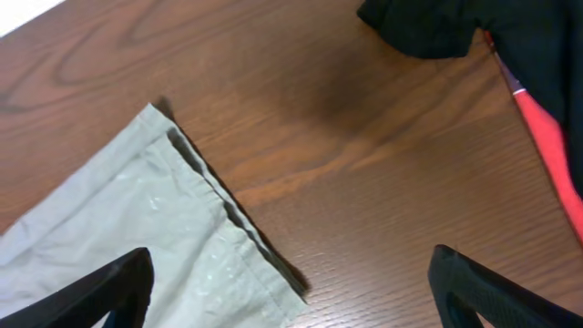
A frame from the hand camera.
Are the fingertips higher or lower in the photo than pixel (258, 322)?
higher
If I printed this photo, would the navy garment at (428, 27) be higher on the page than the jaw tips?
yes
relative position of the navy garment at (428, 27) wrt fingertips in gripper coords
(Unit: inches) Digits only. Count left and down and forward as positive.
(-4.6, -2.8, 8.1)
